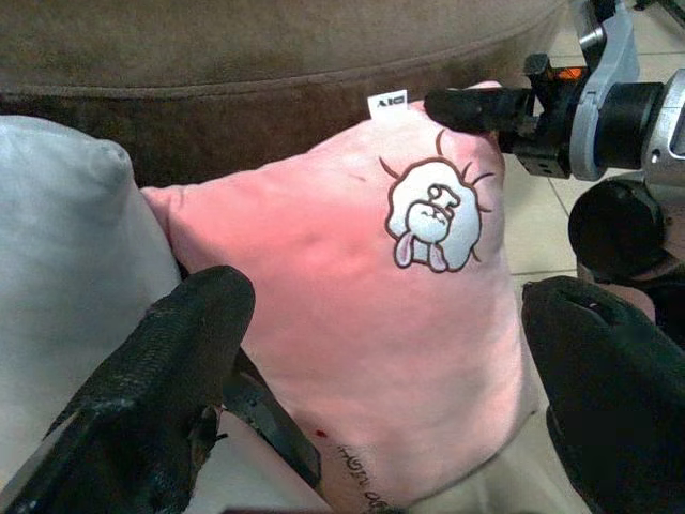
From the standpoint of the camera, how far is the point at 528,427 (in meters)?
0.518

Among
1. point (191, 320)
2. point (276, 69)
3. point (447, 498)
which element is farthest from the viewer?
point (447, 498)

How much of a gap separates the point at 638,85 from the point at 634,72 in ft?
0.095

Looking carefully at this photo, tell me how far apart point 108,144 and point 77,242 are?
1.82 inches

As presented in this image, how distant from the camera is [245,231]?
27.9 centimetres

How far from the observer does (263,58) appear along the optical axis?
0.272 m

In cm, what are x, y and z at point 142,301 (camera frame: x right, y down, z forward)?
(-11.3, 2.6, 24.2)

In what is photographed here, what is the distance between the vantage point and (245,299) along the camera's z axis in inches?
3.90

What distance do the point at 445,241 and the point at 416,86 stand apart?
0.386ft

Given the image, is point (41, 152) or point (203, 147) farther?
point (203, 147)

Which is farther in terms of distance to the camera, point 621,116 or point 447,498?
point 447,498

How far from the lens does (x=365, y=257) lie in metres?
0.291

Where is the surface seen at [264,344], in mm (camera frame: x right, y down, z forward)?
(-59, 66, 320)

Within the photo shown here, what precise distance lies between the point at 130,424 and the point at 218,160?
285 millimetres

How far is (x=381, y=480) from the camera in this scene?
383mm

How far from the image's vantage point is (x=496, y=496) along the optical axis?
18.89 inches

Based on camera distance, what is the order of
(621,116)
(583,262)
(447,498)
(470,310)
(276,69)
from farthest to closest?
1. (447,498)
2. (583,262)
3. (470,310)
4. (276,69)
5. (621,116)

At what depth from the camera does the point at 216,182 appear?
28.2cm

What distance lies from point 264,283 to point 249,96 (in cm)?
12.2

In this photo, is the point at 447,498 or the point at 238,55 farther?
the point at 447,498

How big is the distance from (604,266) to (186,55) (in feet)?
1.138

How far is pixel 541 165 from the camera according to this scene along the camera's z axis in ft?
0.971

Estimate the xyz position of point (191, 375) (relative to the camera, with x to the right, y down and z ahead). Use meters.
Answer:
(-0.024, 0.019, 0.069)
